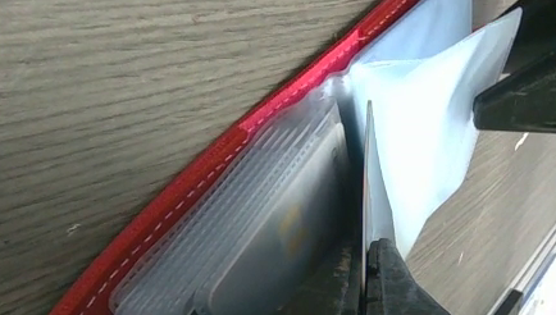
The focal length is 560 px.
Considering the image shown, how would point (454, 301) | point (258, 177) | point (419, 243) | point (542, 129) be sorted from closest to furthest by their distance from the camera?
point (258, 177)
point (542, 129)
point (419, 243)
point (454, 301)

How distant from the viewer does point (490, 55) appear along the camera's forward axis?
0.573 ft

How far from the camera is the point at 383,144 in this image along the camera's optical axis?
16.1cm

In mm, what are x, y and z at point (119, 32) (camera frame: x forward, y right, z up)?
(95, -25, 20)

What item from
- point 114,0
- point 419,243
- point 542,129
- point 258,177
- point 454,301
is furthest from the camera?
point 454,301

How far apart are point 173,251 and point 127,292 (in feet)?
0.04

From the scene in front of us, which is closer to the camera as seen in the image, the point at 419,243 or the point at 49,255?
the point at 49,255

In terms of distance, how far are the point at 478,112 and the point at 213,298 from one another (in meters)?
0.11

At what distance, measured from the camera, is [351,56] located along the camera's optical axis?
0.475ft

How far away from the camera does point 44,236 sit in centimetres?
9.6

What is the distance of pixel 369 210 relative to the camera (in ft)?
0.48

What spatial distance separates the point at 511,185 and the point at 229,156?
0.915 ft

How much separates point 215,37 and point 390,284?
5.8 centimetres

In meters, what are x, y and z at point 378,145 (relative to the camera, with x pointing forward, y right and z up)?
(0.159, 0.029, 0.004)

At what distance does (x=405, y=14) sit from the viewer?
0.515 ft

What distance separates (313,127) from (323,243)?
0.03 metres

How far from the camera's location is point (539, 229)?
490 millimetres

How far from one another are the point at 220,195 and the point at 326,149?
1.13 inches

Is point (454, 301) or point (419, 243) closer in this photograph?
point (419, 243)

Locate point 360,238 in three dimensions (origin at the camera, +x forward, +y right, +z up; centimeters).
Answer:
(13.6, 2.1, -2.0)

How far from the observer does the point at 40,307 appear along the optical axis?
10.0cm

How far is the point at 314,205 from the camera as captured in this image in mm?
129

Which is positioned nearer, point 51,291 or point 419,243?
point 51,291
